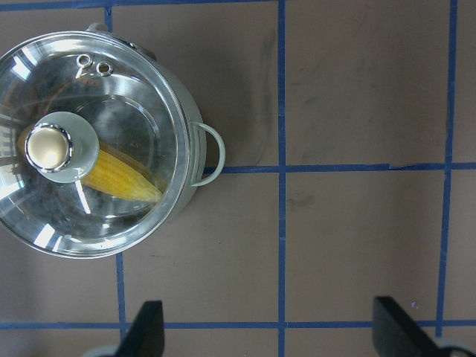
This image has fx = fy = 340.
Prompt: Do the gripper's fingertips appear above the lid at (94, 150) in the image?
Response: Nope.

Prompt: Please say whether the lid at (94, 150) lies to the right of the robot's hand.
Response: nope

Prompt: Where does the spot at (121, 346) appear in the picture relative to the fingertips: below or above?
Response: In the picture, the spot at (121, 346) is below the fingertips.

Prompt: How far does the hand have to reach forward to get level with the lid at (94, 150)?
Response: 176 millimetres ahead.

